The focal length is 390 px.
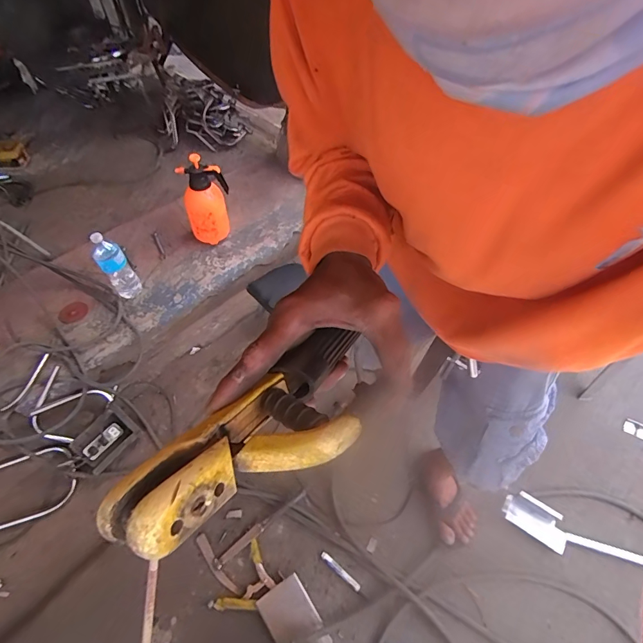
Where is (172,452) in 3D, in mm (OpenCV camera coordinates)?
(-76, 67, 199)

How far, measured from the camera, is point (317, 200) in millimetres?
383

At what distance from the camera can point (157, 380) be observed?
128.9cm

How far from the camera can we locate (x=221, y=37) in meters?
1.899

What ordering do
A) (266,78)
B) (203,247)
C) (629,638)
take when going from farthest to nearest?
(266,78) > (203,247) > (629,638)

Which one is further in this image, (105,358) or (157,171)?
(157,171)

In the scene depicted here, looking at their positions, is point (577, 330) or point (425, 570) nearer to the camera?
point (577, 330)

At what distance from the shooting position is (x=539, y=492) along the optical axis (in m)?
1.043

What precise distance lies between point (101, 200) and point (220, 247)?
632 mm

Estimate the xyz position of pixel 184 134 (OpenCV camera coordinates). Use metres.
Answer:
(-0.632, -0.867, 1.805)

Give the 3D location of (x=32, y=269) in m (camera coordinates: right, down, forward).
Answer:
(-1.016, -0.182, 1.372)

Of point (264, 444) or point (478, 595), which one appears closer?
point (264, 444)

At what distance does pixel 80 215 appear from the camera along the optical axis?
1560mm

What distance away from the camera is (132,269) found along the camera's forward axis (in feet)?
4.218

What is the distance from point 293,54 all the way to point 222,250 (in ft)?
3.918

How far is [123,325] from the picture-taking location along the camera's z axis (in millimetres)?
1243

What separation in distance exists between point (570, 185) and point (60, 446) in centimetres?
136.6

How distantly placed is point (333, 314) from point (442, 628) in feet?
3.161

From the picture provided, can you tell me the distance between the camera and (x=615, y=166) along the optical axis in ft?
0.541

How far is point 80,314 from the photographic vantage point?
1.284 metres

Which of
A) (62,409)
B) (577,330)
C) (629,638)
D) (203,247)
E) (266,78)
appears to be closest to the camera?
(577,330)

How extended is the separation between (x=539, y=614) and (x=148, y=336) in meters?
1.289

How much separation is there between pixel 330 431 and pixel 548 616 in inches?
41.86
